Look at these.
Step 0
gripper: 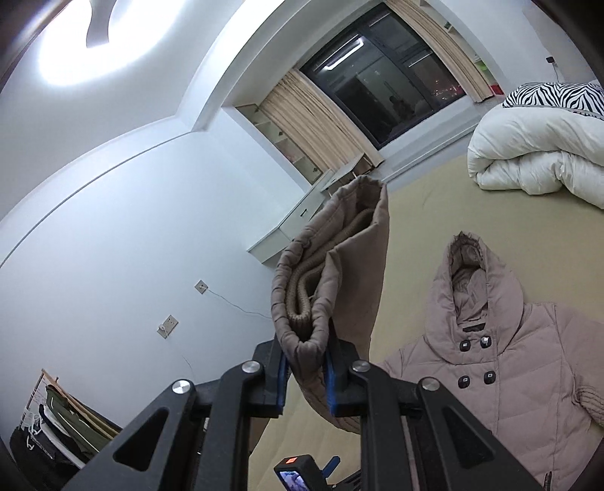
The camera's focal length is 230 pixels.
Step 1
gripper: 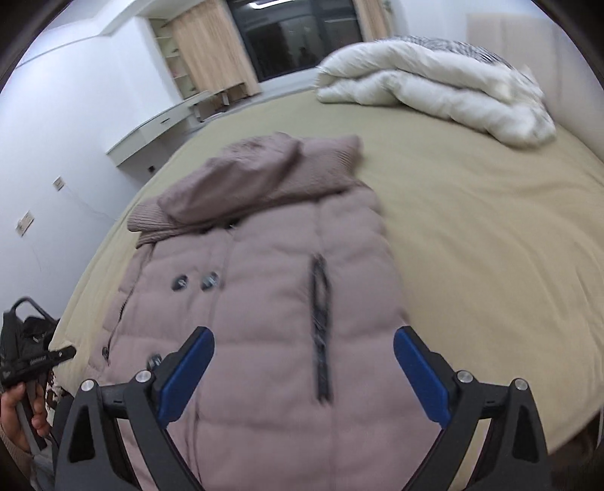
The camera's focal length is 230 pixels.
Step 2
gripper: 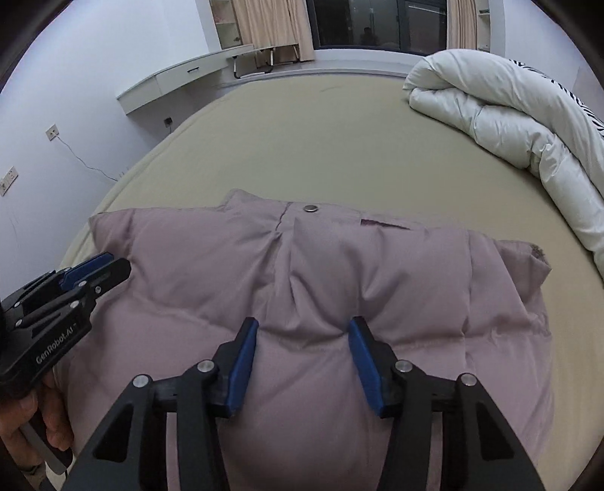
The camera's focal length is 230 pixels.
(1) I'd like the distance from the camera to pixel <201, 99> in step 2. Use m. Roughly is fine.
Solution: Pixel <201, 99> in step 2 sits about 1.7 metres away.
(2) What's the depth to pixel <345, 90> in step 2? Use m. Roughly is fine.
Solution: About 0.7 metres.
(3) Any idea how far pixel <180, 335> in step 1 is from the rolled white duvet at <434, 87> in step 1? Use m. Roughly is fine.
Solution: roughly 0.9 metres
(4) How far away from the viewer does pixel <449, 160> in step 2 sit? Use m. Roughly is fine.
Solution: It's 0.4 metres away.
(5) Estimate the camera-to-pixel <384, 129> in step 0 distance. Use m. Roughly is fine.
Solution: Close to 2.6 metres.
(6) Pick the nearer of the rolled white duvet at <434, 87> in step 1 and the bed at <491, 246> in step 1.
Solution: The nearer one is the bed.
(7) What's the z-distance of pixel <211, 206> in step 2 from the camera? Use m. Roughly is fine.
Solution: Around 0.3 metres.
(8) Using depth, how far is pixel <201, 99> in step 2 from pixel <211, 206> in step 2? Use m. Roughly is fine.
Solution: 2.3 metres
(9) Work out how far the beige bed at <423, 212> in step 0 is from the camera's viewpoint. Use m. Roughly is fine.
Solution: Estimated at 1.0 metres.
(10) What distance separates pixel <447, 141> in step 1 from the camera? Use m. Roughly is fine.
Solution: Somewhere near 0.4 metres.
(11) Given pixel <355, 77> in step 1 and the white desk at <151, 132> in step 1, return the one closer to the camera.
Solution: Pixel <355, 77> in step 1 is closer.
